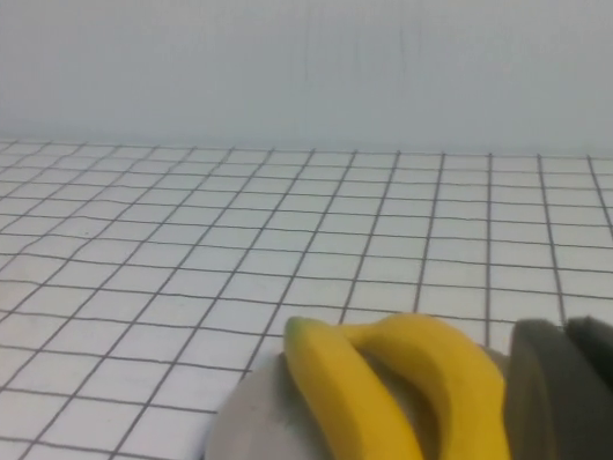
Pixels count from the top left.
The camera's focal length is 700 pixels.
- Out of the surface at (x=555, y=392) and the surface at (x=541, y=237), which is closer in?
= surface at (x=555, y=392)
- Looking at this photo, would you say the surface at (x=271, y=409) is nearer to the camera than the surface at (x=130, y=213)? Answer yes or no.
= Yes
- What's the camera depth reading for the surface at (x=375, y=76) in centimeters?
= 76.3
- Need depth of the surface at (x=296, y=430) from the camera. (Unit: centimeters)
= 38.0
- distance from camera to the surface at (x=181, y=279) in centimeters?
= 55.1
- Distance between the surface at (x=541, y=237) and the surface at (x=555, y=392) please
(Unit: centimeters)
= 52.1
